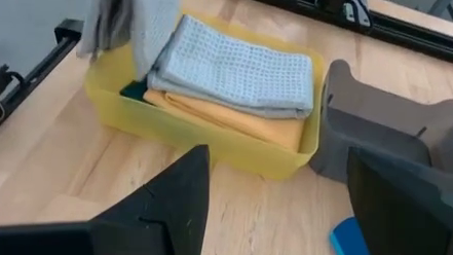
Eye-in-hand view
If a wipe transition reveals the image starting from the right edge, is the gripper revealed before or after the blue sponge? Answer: after
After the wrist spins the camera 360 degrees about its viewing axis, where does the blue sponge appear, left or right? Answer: right
